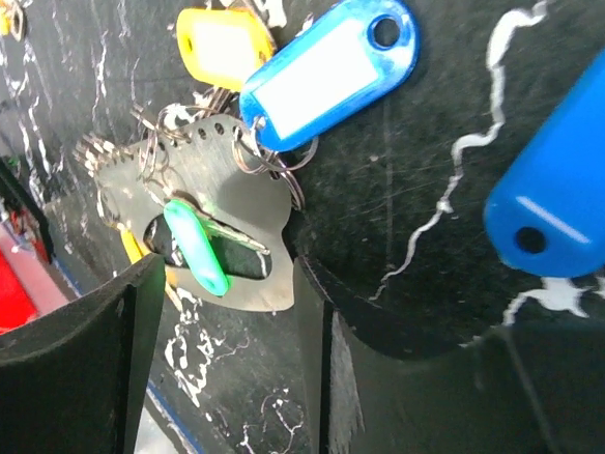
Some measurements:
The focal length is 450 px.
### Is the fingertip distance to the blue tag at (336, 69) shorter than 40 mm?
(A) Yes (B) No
(B)

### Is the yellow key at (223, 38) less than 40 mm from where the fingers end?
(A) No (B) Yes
(A)

